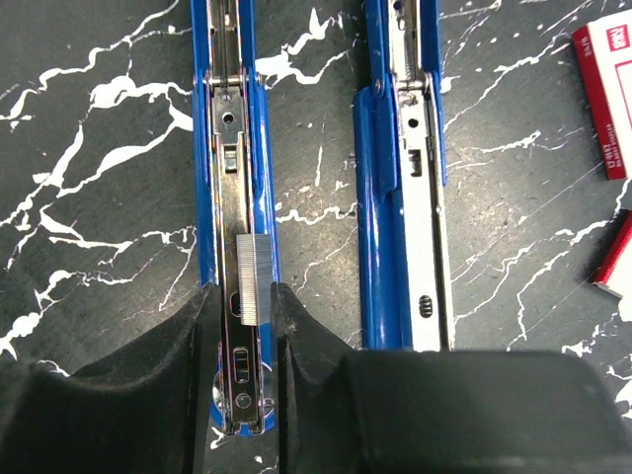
How far are the gripper fingertips from the red-and-white box at x=629, y=43? A rough figure will do.
19 cm
